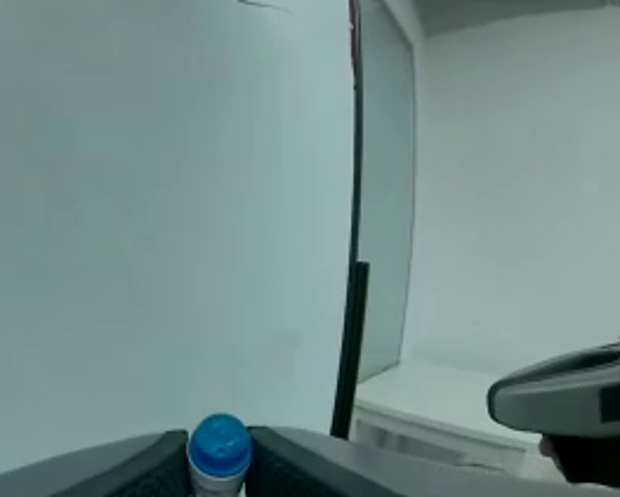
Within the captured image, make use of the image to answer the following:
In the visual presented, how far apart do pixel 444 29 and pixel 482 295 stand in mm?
1506

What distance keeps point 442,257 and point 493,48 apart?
1197mm

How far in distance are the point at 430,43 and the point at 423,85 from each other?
1.021 feet

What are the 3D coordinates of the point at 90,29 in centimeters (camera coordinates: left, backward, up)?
(11.9, -16.3, 13.3)

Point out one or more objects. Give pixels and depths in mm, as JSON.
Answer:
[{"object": "marker", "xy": [215, 472], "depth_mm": 79}]

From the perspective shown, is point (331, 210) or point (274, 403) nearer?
point (274, 403)

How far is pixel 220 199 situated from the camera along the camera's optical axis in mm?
264

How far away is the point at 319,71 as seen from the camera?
1.331 ft

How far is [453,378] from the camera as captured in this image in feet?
4.88

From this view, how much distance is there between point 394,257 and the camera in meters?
1.55

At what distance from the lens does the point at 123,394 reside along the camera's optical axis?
19.0 cm

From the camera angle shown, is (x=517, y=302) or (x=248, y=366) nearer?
(x=248, y=366)

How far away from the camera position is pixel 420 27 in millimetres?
2017

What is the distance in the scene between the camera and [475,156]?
181.4 centimetres

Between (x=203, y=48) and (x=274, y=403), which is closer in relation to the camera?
(x=203, y=48)

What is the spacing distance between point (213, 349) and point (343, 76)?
390mm

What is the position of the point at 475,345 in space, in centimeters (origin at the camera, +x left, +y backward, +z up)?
(-80.1, -169.0, -44.7)

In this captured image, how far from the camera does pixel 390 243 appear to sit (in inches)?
58.59
